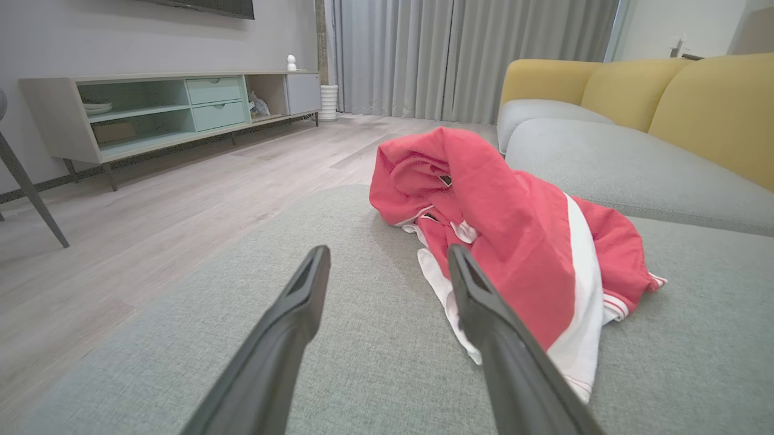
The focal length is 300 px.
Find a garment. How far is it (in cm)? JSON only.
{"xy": [514, 235], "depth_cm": 20.1}
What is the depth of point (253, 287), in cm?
26.5
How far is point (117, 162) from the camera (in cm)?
161.7
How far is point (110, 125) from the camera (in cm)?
145.5
